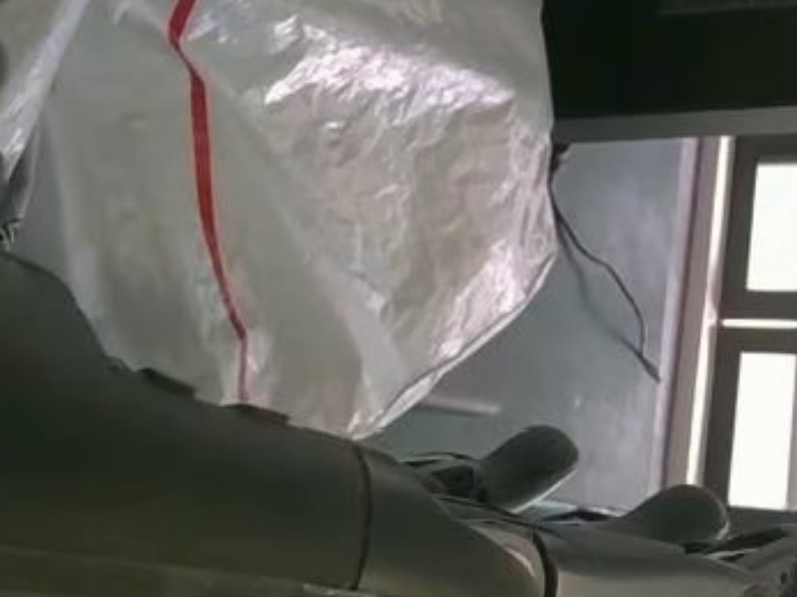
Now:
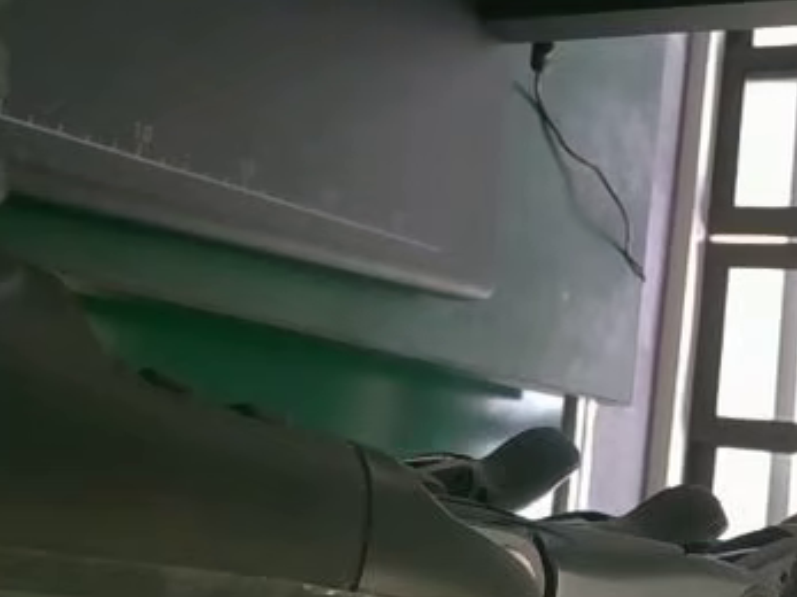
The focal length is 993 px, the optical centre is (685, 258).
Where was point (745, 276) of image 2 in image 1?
[756, 361]
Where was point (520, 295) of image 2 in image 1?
[531, 404]
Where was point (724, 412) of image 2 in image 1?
[733, 497]
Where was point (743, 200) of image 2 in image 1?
[754, 283]
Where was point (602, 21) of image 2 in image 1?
[622, 124]
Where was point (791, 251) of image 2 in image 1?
out of view
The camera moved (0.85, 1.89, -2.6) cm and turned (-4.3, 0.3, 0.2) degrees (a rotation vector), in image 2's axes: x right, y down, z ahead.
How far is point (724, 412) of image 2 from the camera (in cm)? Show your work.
Same point in image 1: (733, 497)
Lens distortion: small
Corrected for the turn = (733, 497) rotated by (4.3, -0.3, -0.2) degrees = (728, 419)
Parallax in y = 419 − 412 = 7 px, too small to triangulate
Depth ≈ 303.4 cm
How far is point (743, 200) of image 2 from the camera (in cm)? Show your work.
Same point in image 1: (754, 283)
Lens distortion: small
Corrected for the turn = (754, 283) rotated by (4.3, -0.3, -0.2) degrees = (749, 208)
Parallax in y = 208 − 200 = 8 px, too small to triangulate
Depth ≈ 314.9 cm
